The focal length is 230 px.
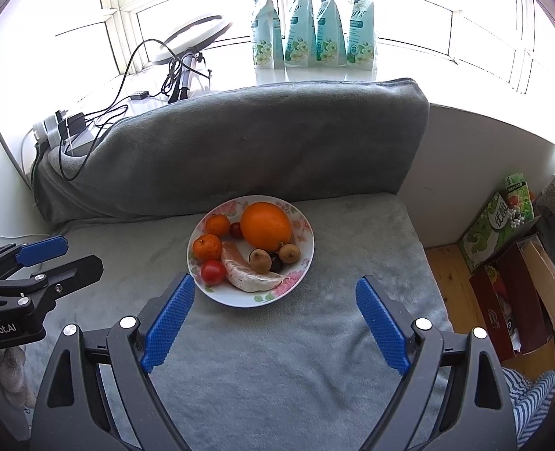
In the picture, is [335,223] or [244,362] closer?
[244,362]

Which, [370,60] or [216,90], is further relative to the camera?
[370,60]

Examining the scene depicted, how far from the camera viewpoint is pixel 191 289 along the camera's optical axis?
0.108 meters

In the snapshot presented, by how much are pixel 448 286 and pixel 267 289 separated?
0.559 meters

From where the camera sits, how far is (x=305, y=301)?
0.922ft

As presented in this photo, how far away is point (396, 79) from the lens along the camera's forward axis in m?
0.245

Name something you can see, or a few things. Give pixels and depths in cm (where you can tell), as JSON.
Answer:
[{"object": "flowered plate", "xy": [301, 266], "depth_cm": 28.3}, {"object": "pomelo segment", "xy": [248, 275], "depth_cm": 27.0}, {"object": "striped sleeve", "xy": [529, 398]}, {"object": "red tomato", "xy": [213, 272], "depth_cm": 27.0}]

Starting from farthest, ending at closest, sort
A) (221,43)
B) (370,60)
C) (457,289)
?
(221,43) > (457,289) > (370,60)

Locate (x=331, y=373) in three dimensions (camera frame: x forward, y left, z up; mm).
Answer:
(216, -63, -172)

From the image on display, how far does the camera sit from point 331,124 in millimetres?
269

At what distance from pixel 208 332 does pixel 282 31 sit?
506mm

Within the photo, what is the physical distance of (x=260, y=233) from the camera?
0.948ft

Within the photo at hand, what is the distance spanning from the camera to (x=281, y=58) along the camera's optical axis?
343 mm

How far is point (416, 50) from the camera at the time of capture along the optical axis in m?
0.612

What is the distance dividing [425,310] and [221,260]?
289mm

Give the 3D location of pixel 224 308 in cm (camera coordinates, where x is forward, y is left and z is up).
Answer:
(28.2, 7.0, -11.2)

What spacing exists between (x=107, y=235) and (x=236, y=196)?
0.297 metres

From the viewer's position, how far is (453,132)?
277 millimetres
